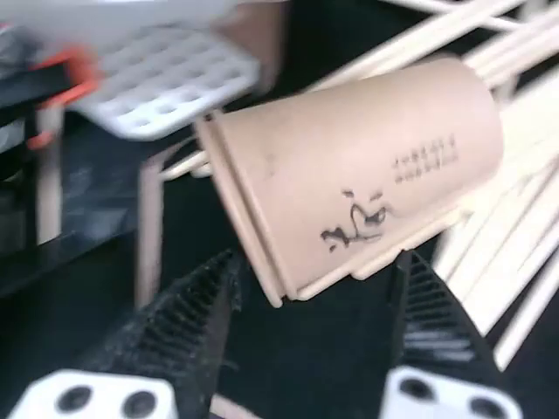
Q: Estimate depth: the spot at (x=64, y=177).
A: The spot at (x=64, y=177) is at a depth of 17.2 centimeters.
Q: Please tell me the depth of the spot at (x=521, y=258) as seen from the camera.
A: The spot at (x=521, y=258) has a depth from the camera of 19.8 centimeters.
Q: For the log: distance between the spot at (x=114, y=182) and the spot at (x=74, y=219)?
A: The segment joining the spot at (x=114, y=182) and the spot at (x=74, y=219) has a length of 2.4 centimeters.
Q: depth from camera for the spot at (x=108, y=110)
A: The distance from the camera to the spot at (x=108, y=110) is 16.0 centimeters.
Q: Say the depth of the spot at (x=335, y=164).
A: The spot at (x=335, y=164) appears at a camera distance of 12.8 centimeters.
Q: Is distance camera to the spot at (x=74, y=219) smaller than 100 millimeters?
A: nope
